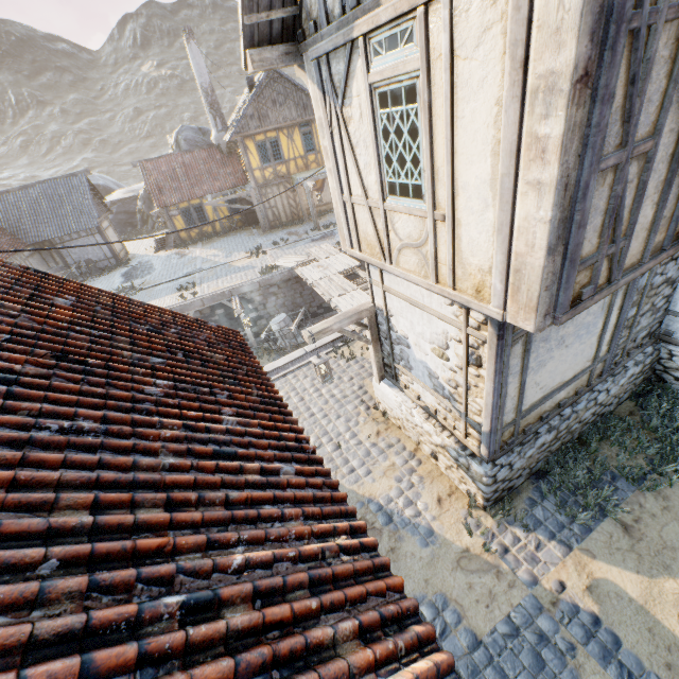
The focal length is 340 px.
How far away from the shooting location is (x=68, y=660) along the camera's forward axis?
4.83ft

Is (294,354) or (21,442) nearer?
(21,442)

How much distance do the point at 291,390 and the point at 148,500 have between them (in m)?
7.30

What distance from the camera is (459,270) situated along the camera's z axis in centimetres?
405

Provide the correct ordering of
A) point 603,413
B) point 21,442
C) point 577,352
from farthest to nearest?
point 603,413 > point 577,352 > point 21,442

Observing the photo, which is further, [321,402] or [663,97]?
[321,402]

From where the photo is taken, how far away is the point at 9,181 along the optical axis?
5628cm

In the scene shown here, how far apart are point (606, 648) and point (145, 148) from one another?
86432 mm

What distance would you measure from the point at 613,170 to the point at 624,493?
558 centimetres

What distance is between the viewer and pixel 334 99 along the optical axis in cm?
470

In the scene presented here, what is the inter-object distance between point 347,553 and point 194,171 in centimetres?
2790

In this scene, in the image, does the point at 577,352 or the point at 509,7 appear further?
the point at 577,352

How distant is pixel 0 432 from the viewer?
2293mm

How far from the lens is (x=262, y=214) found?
23656 millimetres

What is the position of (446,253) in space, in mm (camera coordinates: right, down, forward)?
(1298, -1053, 4133)

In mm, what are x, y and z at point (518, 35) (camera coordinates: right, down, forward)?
(1295, -2202, 2459)

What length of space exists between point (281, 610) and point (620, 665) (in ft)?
16.4

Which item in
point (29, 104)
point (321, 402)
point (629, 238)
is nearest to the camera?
point (629, 238)

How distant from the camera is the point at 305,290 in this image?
18.0m

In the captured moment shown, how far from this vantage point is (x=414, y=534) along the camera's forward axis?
5.93m

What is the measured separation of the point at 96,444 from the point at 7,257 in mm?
24413

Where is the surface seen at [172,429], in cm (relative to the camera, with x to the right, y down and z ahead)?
(-159, 86, 324)

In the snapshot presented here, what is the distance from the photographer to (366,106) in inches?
167
